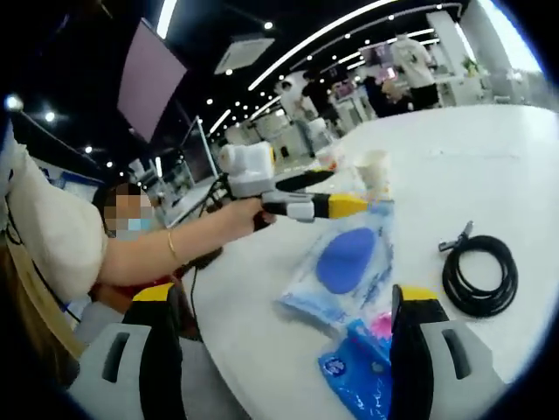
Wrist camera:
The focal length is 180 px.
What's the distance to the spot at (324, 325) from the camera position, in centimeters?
16.4 centimeters.
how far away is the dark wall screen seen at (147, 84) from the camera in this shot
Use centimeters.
44.5 centimeters.
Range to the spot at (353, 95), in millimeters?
2868 millimeters.
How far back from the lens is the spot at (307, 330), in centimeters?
18.2 centimeters.
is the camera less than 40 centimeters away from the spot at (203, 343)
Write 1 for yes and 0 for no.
1
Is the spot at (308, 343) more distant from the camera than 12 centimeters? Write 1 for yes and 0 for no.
1
